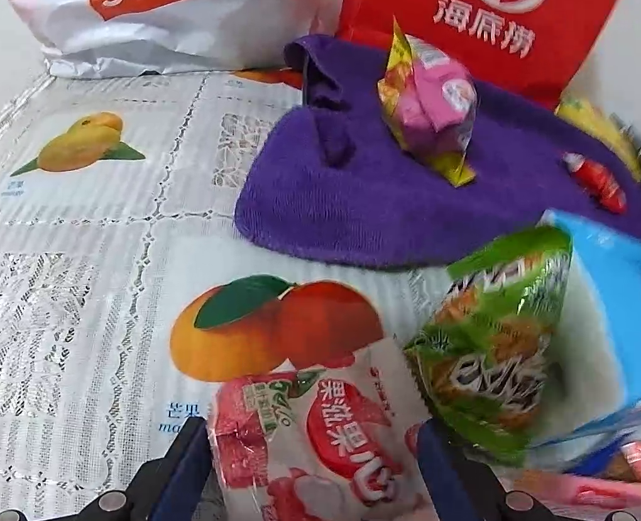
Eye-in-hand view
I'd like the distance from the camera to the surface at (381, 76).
Roughly 29.6 cm.
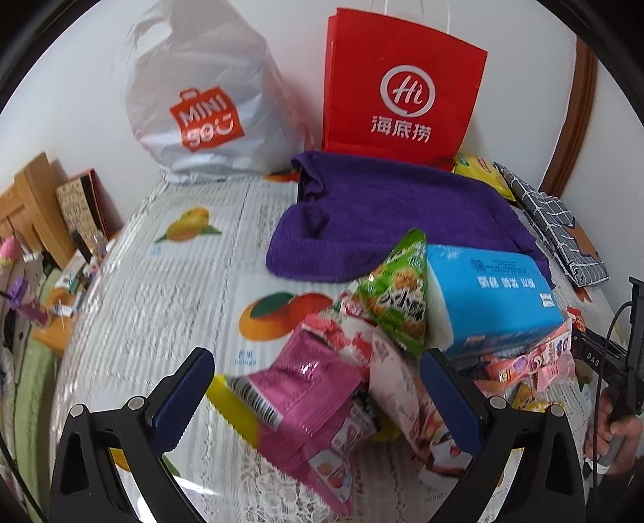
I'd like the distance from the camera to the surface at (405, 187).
Roughly 34.6 cm.
